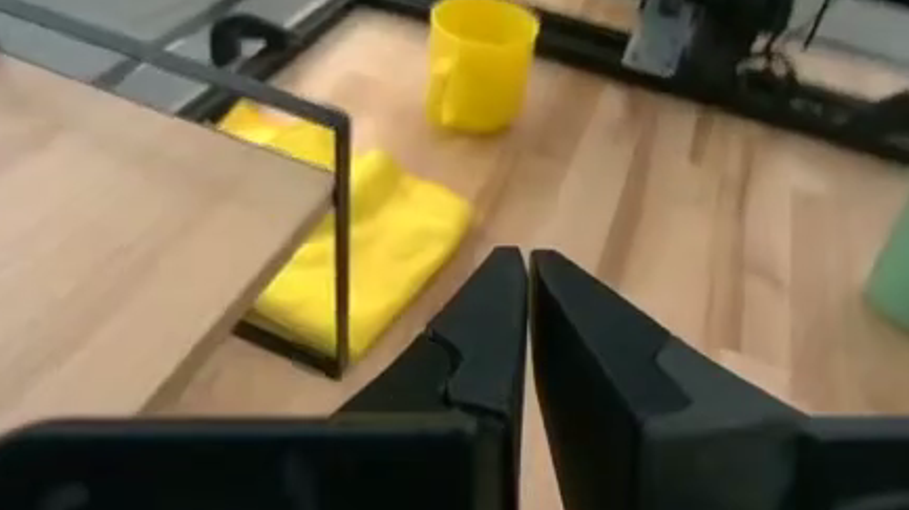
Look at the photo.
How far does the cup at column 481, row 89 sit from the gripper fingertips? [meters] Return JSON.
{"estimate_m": 0.432}
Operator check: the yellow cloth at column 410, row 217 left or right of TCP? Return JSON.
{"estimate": "left"}
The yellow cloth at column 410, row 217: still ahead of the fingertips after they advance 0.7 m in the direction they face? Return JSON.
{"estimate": false}
